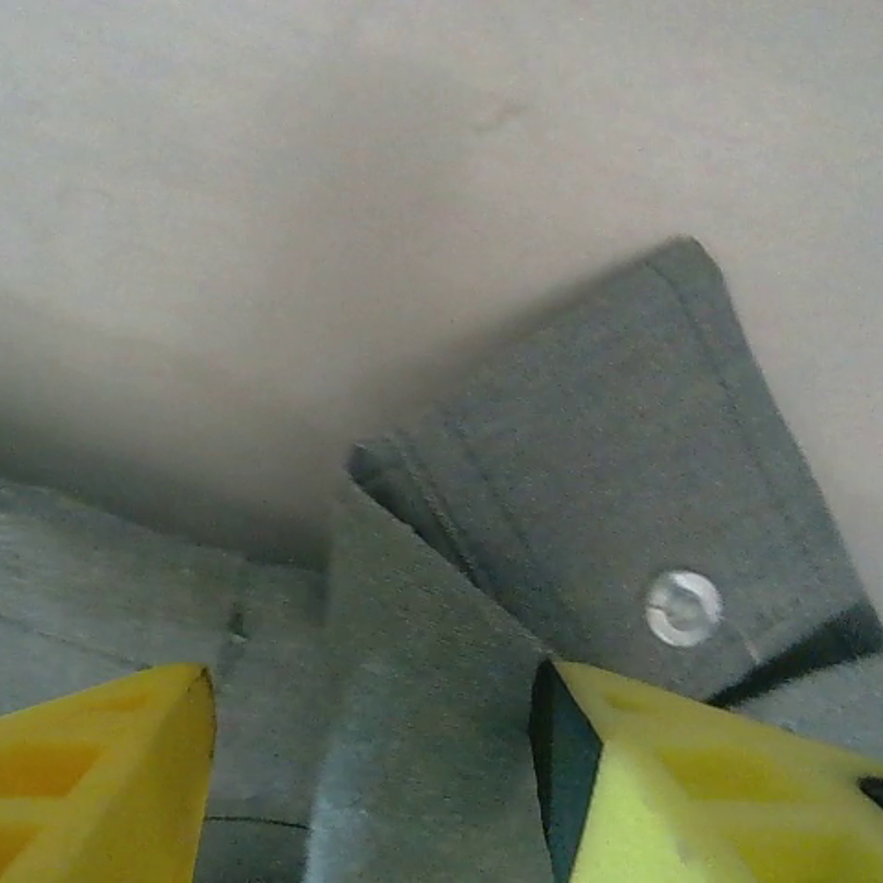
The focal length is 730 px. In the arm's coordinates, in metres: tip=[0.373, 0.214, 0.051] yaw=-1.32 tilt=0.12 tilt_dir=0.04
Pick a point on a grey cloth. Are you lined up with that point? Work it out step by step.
Grey cloth: pixel (620, 451)
Spot straight below the gripper: (375, 673)
Offset right in the picture: about 0.036 m
Offset up in the picture: about 0.025 m
Picture right, in the arm's axes = (cos(yaw), sin(yaw)) = (cos(-1.32), sin(-1.32)) = (0.248, -0.969)
Picture up, in the arm's axes = (-sin(yaw), cos(yaw)) = (0.969, 0.248)
Move = offset right * picture right + offset up * picture up = 0.036 * (0.248, -0.969) + 0.025 * (0.969, 0.248) = (0.033, -0.029) m
New position = tip + move = (0.373, 0.214) + (0.033, -0.029) = (0.406, 0.185) m
Distance to move = sqrt(0.033^2 + (-0.029)^2) = 0.044 m
Lined up (within 0.02 m)? 0.044 >= 0.02, so no
